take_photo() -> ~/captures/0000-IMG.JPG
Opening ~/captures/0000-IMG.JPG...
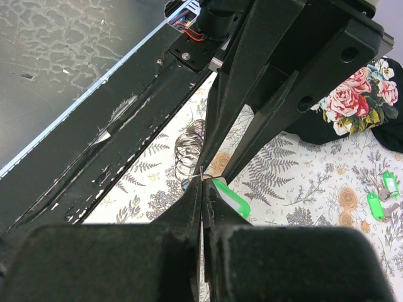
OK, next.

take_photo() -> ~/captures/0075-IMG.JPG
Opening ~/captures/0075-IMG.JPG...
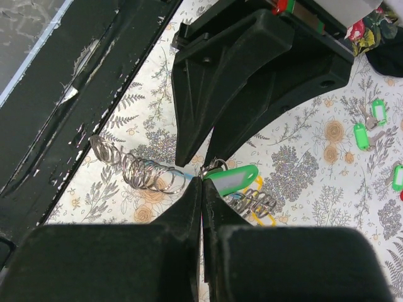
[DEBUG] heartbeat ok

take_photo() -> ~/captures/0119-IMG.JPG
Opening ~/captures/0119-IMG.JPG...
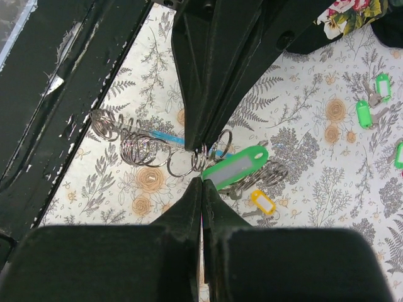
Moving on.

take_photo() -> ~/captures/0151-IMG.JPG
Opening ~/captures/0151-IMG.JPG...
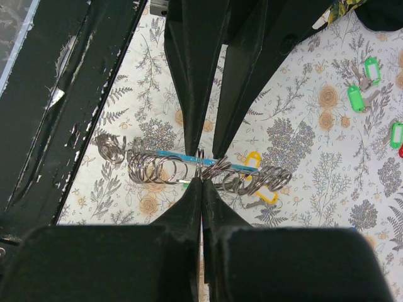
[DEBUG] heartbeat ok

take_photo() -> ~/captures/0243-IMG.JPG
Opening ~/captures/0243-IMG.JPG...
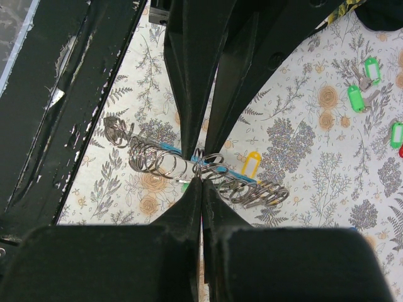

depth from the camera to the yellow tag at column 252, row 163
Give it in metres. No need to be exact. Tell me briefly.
It's 0.41 m away.
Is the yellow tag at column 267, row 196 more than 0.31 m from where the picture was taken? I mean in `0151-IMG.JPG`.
yes
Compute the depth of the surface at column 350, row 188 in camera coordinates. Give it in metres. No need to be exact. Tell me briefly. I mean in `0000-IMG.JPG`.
0.45 m.
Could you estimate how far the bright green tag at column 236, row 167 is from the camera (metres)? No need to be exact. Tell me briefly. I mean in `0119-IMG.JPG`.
0.15 m from the camera.
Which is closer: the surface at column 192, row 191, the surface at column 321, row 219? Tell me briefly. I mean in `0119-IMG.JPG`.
The surface at column 192, row 191 is nearer the lens.
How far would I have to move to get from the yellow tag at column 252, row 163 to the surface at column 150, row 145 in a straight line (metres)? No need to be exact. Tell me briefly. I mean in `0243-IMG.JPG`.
My estimate is 0.17 m.
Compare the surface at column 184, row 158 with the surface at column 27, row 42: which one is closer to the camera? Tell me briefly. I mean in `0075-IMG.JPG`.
That would be the surface at column 184, row 158.
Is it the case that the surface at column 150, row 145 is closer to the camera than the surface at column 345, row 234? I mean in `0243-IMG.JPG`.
no
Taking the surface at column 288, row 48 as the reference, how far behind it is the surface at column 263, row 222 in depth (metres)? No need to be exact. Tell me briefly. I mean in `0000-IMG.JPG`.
I'd say 0.25 m.
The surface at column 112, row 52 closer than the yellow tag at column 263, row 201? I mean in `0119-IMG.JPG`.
yes
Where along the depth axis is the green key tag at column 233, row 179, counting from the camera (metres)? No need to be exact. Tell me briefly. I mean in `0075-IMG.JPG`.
It's 0.16 m away.
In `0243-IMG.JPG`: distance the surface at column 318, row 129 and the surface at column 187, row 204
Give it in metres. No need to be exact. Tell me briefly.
approx 0.39 m
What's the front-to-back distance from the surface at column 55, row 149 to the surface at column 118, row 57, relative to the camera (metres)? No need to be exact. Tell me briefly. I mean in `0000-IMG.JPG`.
It's 0.06 m deeper.
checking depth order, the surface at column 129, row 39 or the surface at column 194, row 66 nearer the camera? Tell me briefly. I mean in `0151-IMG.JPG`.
That would be the surface at column 194, row 66.
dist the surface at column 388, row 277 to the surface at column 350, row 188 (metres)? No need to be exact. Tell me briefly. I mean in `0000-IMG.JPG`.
0.16 m or so.
